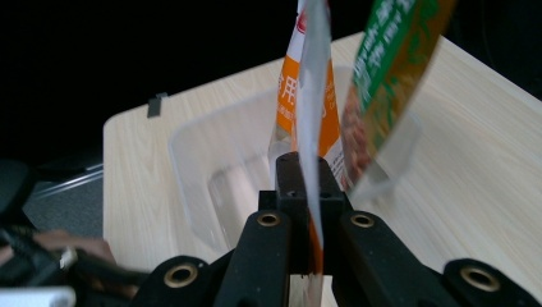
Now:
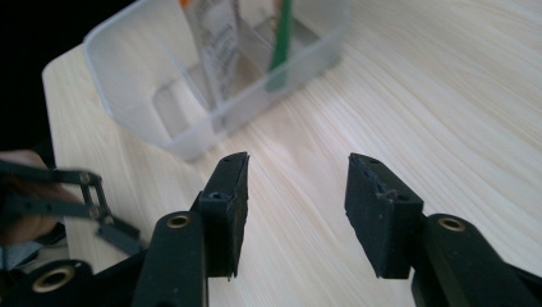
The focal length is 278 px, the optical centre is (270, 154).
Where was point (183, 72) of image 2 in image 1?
[242, 162]
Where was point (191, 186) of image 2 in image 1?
hidden
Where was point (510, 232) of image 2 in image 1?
out of view
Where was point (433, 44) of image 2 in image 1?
[483, 195]
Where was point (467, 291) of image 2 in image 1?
on the gripper
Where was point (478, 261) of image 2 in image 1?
on the gripper
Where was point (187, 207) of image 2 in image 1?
out of view
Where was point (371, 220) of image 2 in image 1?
on the gripper
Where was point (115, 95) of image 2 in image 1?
[189, 193]
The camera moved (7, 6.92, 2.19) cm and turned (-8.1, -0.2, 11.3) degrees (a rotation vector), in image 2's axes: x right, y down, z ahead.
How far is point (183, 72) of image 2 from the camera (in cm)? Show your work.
Match in image 1: (242, 162)
Lens distortion: small
Corrected for the turn = (242, 162) rotated by (8.1, 0.2, -11.3) degrees = (241, 128)
Disparity in x = 241 - 183 = 58 px
Pixels from centre = 241 - 270 = -29 px
Depth = (focal length · move right - pixels from centre · move ahead) / disparity = (278 · 7 - (-29) · 2.19) / 58 = (1946 - (-63.51)) / 58 = 2009.51 / 58 = 34.6 cm
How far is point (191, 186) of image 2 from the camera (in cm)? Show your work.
Match in image 1: hidden, so can't triangulate
Estimated depth ≈ 27.8 cm
